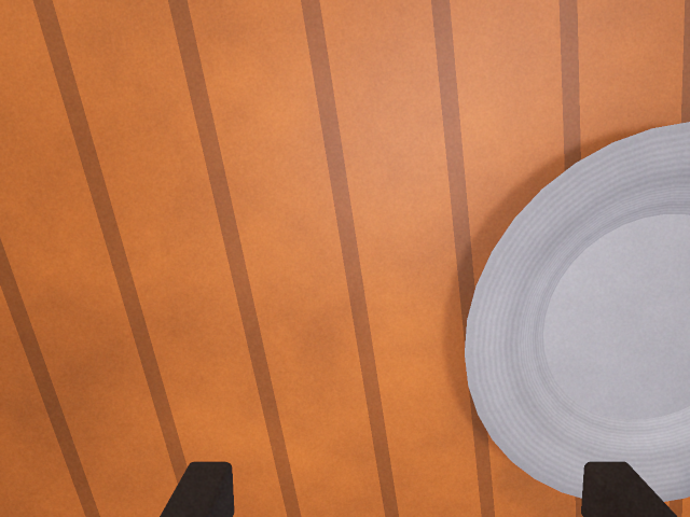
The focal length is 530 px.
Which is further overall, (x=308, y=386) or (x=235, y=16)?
(x=308, y=386)

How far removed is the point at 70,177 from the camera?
0.202 m

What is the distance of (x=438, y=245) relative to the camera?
21.6 centimetres

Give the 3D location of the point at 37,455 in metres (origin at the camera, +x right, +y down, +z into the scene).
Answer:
(-0.138, 0.088, 0.237)

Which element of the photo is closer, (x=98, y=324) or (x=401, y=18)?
(x=401, y=18)

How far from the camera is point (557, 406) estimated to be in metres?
0.232

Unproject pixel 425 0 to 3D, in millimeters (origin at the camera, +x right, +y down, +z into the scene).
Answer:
(29, -93, 189)

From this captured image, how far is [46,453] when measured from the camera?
0.237m

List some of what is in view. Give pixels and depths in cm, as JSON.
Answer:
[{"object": "plate", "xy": [592, 320], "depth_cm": 22.4}]

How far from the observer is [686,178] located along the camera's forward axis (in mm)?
201

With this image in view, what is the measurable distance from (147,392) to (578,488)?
7.69 inches

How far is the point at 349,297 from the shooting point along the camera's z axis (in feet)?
0.725

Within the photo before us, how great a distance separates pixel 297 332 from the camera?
0.225 metres

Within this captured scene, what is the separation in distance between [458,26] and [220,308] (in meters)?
0.144

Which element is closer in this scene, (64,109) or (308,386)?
(64,109)

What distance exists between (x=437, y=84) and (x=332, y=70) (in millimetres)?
39

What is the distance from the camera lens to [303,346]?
227 millimetres

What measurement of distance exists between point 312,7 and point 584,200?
0.124m
